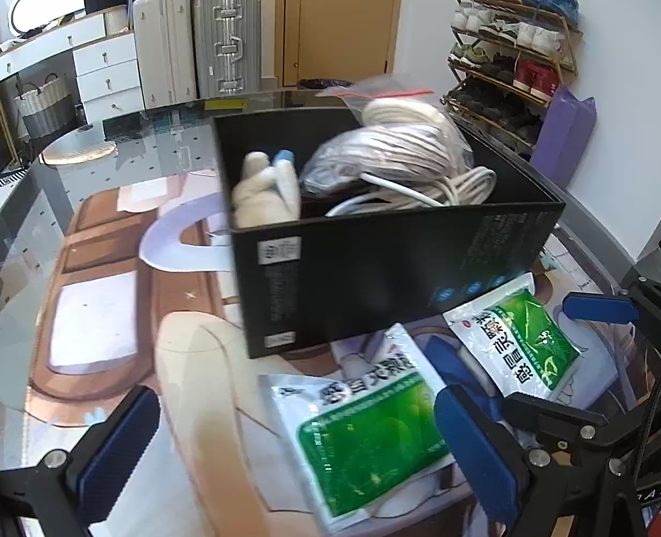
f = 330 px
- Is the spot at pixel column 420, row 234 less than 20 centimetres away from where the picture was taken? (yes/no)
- yes
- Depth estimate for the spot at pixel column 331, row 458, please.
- It's about 10.6 centimetres away.
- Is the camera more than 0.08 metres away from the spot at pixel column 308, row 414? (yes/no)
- yes
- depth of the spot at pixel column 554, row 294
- Somewhere near 20.2 centimetres.
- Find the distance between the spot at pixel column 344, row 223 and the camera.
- It's about 10.5 centimetres away.
